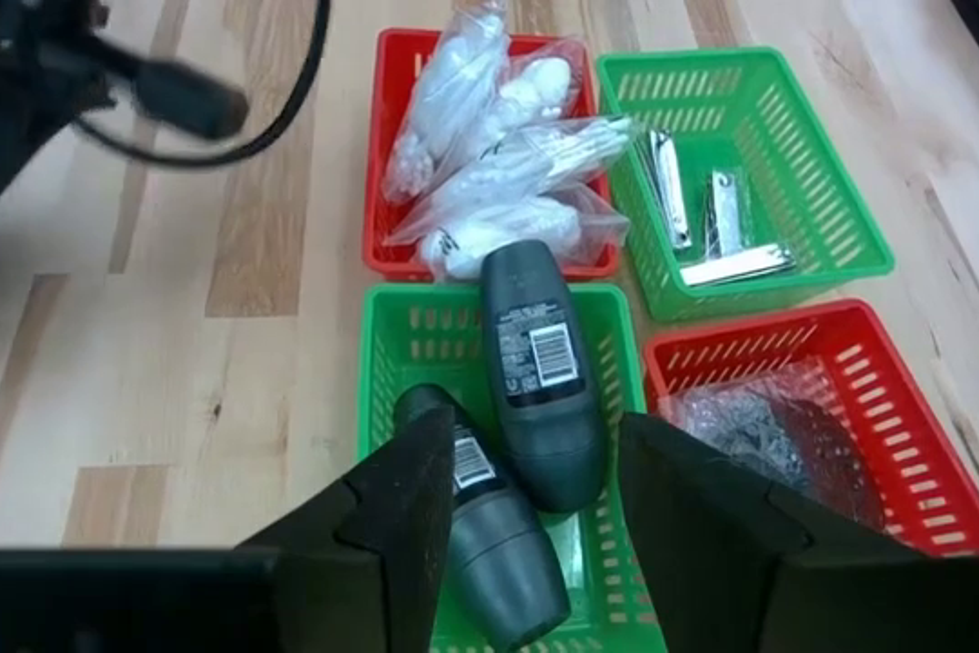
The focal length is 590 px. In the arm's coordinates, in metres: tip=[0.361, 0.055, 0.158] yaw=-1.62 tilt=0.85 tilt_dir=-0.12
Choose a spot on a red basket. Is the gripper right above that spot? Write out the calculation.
Red basket: pixel (405, 46)
Going straight down, the gripper lands at: (479, 536)
Offset right in the image ≈ -0.044 m
Offset up in the image ≈ 0.252 m
Image right, in the arm's axes = (cos(yaw), sin(yaw)) = (cos(-1.62), sin(-1.62)) = (-0.049, -0.999)
Image up, in the arm's axes = (-sin(yaw), cos(yaw)) = (0.999, -0.049)
Move = offset right · image right + offset up · image up = -0.044 · (-0.049, -0.999) + 0.252 · (0.999, -0.049) = (0.254, 0.032) m
Goal = tip + move = (0.361, 0.055) + (0.254, 0.032) = (0.615, 0.087) m
Distance to move = √(0.254² + 0.032²) = 0.256 m
Lined up (within 0.02 m)? 0.256 ≥ 0.02, so no
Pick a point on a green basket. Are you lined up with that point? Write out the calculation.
Green basket: pixel (720, 97)
Going straight down, the gripper lands at: (479, 536)
Offset right in the image ≈ 0.146 m
Offset up in the image ≈ 0.257 m
Image right, in the arm's axes = (cos(yaw), sin(yaw)) = (cos(-1.62), sin(-1.62)) = (-0.049, -0.999)
Image up, in the arm's axes = (-sin(yaw), cos(yaw)) = (0.999, -0.049)
Move = offset right · image right + offset up · image up = 0.146 · (-0.049, -0.999) + 0.257 · (0.999, -0.049) = (0.250, -0.158) m
Goal = tip + move = (0.361, 0.055) + (0.250, -0.158) = (0.611, -0.103) m
Distance to move = √(0.250² + (-0.158)²) = 0.296 m
Lined up (within 0.02 m)? 0.296 ≥ 0.02, so no
